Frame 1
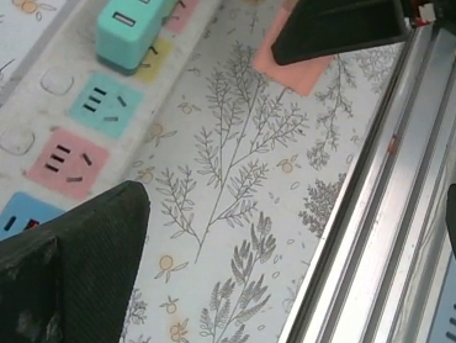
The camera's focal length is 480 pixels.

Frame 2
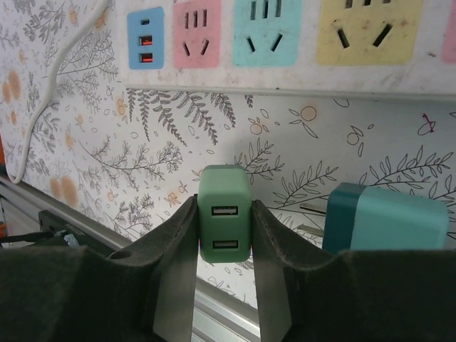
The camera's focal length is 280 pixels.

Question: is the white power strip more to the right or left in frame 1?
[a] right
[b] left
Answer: [b]

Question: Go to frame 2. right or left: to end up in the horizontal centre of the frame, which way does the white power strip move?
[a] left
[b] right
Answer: [a]

